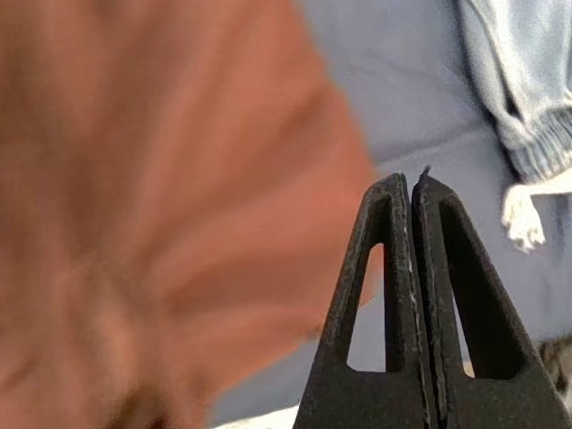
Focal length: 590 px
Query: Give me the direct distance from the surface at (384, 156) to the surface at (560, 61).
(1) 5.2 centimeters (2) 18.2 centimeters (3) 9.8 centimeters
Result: 2
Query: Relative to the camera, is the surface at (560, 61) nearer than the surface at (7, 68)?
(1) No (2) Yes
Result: 1
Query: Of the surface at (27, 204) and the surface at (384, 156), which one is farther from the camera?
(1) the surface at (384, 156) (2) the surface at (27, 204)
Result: 1
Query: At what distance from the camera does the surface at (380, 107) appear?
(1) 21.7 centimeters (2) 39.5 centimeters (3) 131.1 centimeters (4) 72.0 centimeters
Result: 2
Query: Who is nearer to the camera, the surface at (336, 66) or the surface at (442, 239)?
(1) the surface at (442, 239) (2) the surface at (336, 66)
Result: 1
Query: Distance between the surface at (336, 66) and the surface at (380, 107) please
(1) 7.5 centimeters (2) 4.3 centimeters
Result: 2
